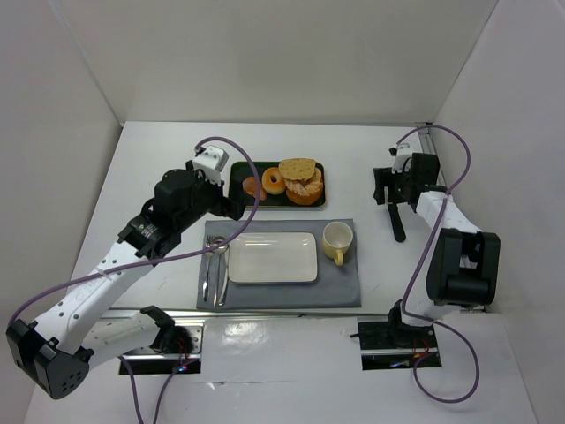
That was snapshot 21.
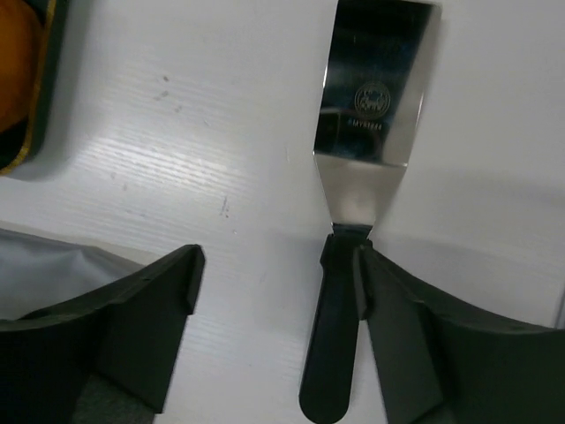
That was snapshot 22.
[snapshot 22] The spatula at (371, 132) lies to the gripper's right.
